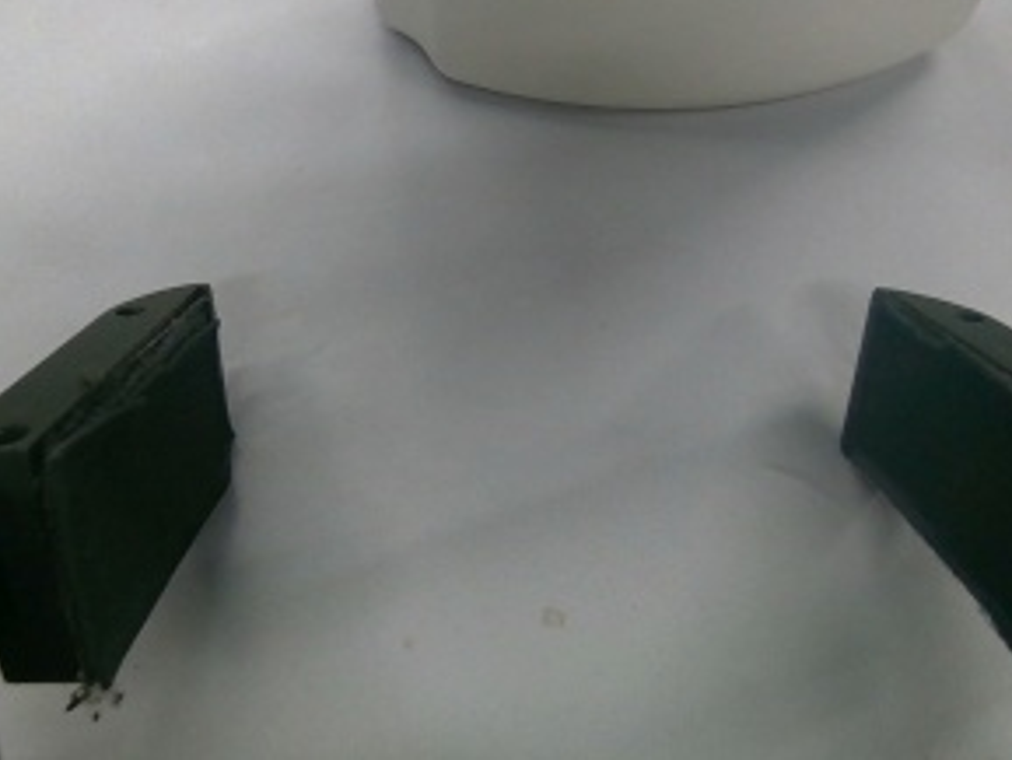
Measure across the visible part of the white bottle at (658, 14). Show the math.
Actual span ≈ 9.8 cm
Endpoints: (379, 14), (971, 14)
Span in the image = 971 − 379 = 592 px
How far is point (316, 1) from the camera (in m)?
0.135
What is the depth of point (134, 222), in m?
0.116
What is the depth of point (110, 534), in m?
0.068
